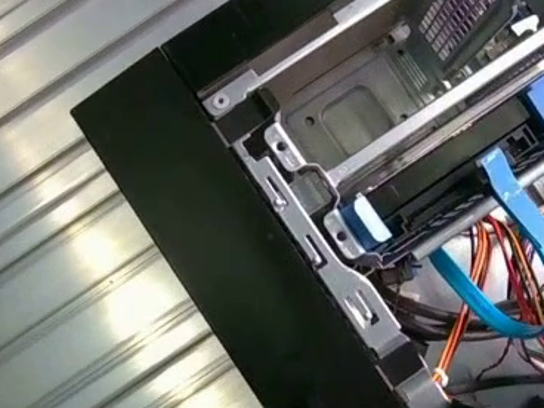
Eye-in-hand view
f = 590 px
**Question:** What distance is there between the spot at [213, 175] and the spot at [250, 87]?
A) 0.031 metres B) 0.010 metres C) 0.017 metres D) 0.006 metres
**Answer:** A)

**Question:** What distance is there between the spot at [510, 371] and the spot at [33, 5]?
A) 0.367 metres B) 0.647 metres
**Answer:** A)

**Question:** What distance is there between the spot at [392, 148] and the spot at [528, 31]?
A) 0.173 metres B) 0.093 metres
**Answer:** B)

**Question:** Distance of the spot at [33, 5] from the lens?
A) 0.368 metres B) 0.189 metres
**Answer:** A)

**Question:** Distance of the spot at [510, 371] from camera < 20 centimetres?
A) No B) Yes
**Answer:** A)

